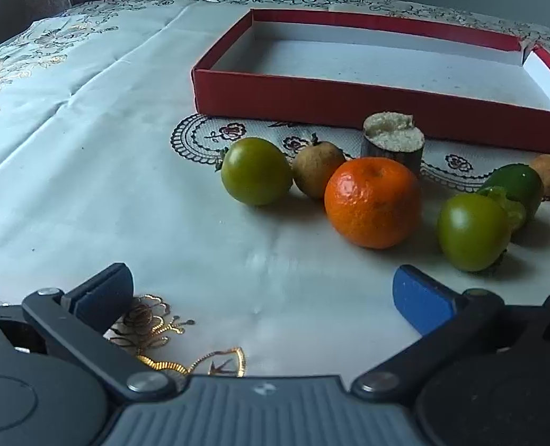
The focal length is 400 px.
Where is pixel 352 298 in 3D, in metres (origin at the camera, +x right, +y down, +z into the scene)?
(0.031, 0.031, 0.159)

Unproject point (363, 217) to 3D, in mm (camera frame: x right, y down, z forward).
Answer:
(37, -2, 165)

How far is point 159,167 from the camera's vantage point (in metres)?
0.226

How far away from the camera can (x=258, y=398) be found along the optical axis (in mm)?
62

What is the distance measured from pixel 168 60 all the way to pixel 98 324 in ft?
1.008

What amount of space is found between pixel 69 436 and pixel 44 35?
596 millimetres

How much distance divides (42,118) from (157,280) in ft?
0.677

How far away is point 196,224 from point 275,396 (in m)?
0.137

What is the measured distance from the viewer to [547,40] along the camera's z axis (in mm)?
471

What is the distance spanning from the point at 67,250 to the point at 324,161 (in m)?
0.135

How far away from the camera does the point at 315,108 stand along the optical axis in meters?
0.246

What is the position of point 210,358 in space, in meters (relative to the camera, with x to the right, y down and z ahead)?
(-0.023, 0.050, 0.138)

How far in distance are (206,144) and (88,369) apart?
194 millimetres

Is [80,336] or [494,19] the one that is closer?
[80,336]

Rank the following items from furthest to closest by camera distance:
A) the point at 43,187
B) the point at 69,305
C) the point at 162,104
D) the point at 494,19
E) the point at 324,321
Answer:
the point at 494,19
the point at 162,104
the point at 43,187
the point at 324,321
the point at 69,305

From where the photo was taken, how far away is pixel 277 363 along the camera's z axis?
13.7 centimetres

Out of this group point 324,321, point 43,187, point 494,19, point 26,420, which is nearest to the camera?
point 26,420

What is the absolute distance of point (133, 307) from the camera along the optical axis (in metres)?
0.154

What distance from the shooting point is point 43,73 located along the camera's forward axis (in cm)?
34.5

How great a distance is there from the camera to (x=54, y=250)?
0.573ft

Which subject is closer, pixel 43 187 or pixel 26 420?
pixel 26 420

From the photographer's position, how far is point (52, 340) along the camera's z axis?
77 mm

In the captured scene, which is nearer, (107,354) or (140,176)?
(107,354)
